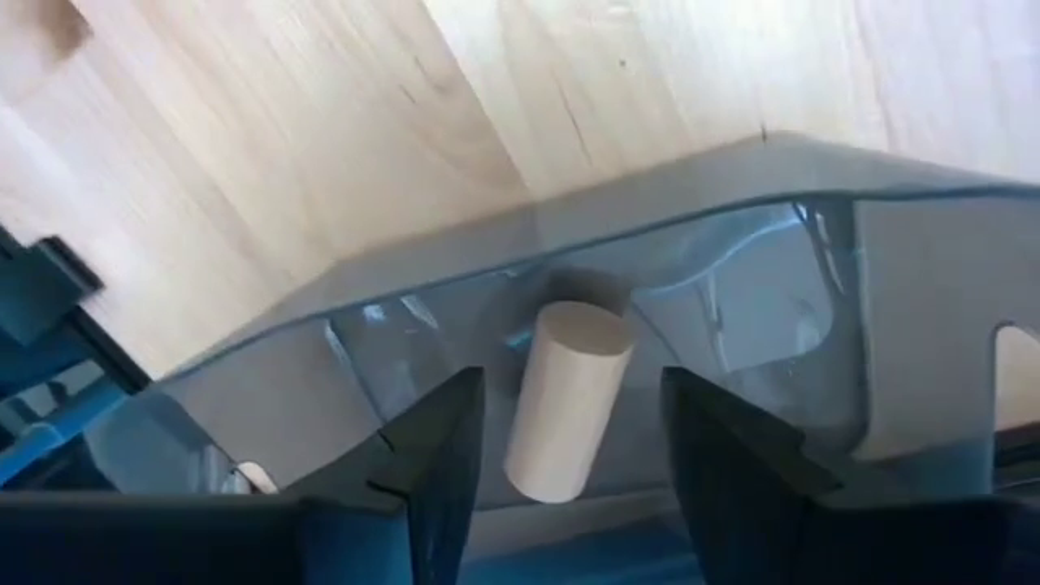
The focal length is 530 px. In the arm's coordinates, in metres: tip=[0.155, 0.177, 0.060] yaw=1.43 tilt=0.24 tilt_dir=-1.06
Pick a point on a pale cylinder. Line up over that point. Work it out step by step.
Pale cylinder: pixel (579, 358)
Where the gripper would land: (595, 258)
Error right in the image ≈ -0.001 m
Error up in the image ≈ -0.015 m
Image right, in the arm's axes = (cos(yaw), sin(yaw)) = (cos(1.43), sin(1.43)) = (0.140, 0.990)
Image up, in the arm's axes = (-sin(yaw), cos(yaw)) = (-0.990, 0.140)
Move = error right × image right + error up × image up = -0.001 × (0.140, 0.990) + (-0.015) × (-0.990, 0.140) = (0.015, -0.003) m
New position = tip + move = (0.155, 0.177) + (0.015, -0.003) = (0.170, 0.174) m
Distance to move = √(0.015² + (-0.003)²) = 0.015 m
Lined up before moving (within 0.02 m)? 0.015 < 0.02, so yes
